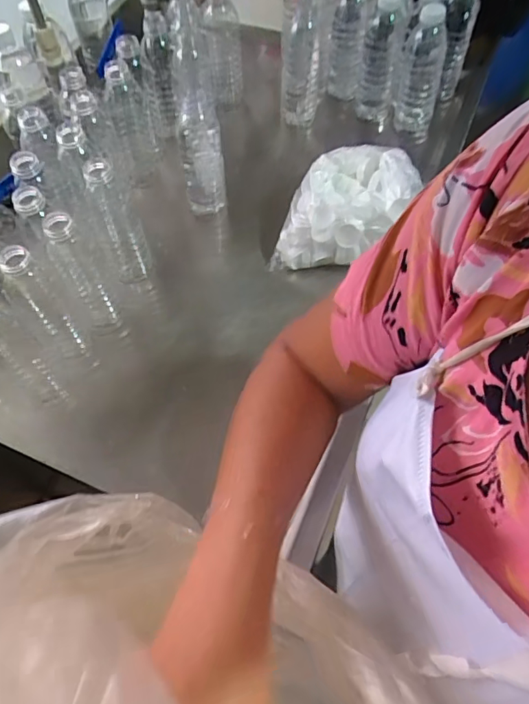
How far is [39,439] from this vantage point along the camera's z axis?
0.574 metres

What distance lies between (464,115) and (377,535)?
0.787 metres

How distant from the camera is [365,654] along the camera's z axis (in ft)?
0.859

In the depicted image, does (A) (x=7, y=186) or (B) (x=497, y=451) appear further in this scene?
(A) (x=7, y=186)

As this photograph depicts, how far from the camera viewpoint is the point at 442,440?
28.1 cm

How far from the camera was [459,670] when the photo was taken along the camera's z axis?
26.0cm

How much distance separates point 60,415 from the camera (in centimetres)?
59.8

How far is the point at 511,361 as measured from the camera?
244mm

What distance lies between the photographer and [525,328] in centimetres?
24.1

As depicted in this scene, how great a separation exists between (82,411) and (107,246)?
23.5 centimetres

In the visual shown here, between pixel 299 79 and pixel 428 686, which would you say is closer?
pixel 428 686

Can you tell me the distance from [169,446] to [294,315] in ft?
0.768

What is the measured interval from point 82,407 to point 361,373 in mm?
378

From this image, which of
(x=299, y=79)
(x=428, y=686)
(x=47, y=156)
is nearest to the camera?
(x=428, y=686)

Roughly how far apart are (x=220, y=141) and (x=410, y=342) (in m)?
0.460

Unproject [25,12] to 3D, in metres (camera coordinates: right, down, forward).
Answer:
(-0.306, -0.435, 0.667)

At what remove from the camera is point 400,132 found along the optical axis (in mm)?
867

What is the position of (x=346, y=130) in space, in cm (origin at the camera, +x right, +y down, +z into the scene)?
(13.8, -37.4, 89.0)

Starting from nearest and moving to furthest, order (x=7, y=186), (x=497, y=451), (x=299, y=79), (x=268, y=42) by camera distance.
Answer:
(x=497, y=451), (x=7, y=186), (x=299, y=79), (x=268, y=42)

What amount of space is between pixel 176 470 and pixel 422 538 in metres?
0.348

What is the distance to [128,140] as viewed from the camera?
29.94 inches

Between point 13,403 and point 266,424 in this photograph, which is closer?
point 266,424

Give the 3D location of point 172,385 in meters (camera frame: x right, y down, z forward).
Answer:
(-0.113, 0.041, 0.620)
